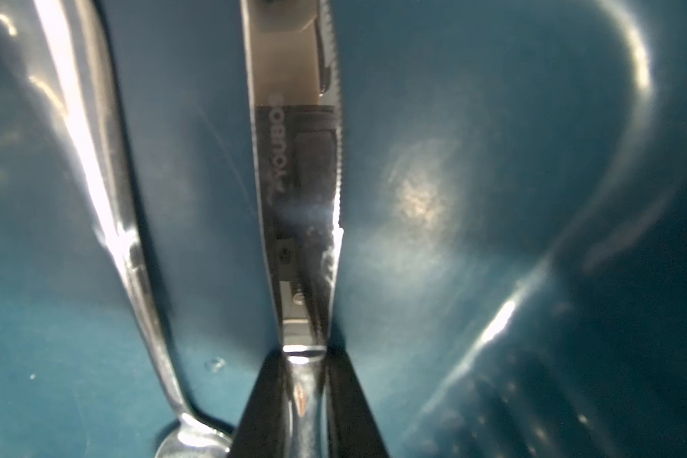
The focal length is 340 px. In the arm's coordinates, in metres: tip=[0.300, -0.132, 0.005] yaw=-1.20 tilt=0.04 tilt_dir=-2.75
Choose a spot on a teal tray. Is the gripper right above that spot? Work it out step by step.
Teal tray: at (544, 143)
Where the gripper would land: (295, 376)
Offset right in the picture ~ 0.044 m
Offset up in the picture ~ 0.066 m
Picture right, in the arm's axes = (cos(yaw), sin(yaw)) = (cos(-1.20), sin(-1.20)) = (0.362, -0.932)
Picture up, in the arm's axes = (-sin(yaw), cos(yaw)) = (0.932, 0.362)
Move = offset right * picture right + offset up * picture up = 0.044 * (0.362, -0.932) + 0.066 * (0.932, 0.362) = (0.077, -0.017) m
Goal = tip + move = (0.300, -0.132) + (0.077, -0.017) = (0.377, -0.149) m
Distance to move = sqrt(0.077**2 + (-0.017)**2) = 0.079 m
Lined up (within 0.02 m)? 0.079 >= 0.02, so no
